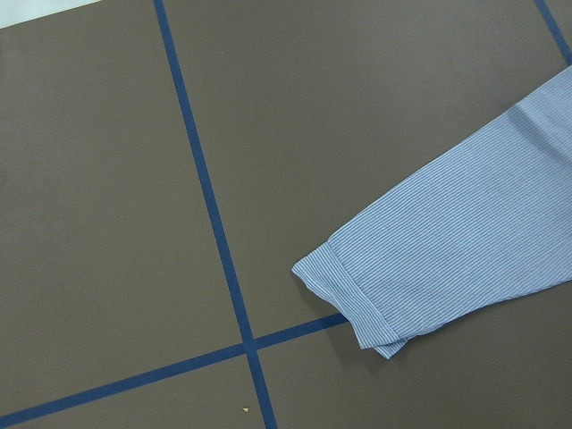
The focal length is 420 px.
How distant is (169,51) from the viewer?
1.456 feet

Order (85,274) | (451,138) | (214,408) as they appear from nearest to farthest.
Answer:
(214,408), (85,274), (451,138)

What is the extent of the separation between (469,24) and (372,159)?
189mm

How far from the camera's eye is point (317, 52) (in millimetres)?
441

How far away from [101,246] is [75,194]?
6.0cm

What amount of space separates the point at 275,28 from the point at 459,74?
7.90 inches

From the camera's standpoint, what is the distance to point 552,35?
44.1 centimetres

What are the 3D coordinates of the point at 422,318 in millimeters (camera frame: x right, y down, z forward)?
(122, 92, 375)

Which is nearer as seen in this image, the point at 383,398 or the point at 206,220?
the point at 383,398

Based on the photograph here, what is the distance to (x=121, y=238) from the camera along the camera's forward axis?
0.40m

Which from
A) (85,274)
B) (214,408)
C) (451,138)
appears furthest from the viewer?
(451,138)

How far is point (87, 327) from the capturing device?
0.38m

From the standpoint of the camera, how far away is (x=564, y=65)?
43.4cm

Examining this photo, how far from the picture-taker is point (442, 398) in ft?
1.20

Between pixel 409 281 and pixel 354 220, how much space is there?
2.97 inches

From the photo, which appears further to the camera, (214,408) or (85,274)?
(85,274)

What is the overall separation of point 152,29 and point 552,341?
0.51m

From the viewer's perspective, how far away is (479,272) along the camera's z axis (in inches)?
15.16

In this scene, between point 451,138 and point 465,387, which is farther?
point 451,138

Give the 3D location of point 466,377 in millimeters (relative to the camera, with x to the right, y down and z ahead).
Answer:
(159, 142, 368)

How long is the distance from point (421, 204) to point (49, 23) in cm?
44.1

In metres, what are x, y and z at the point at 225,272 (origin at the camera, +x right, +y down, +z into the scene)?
(-0.057, 0.052, 0.391)

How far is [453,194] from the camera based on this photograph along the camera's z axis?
15.85 inches
